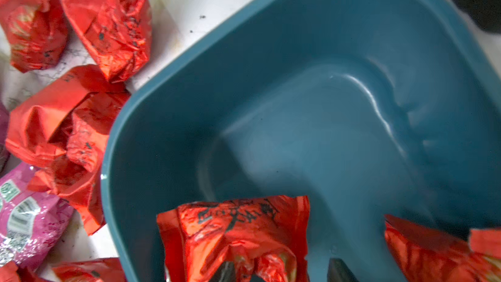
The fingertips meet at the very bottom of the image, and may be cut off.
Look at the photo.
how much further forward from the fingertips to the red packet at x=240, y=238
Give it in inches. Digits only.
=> 0.5
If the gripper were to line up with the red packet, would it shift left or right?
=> left
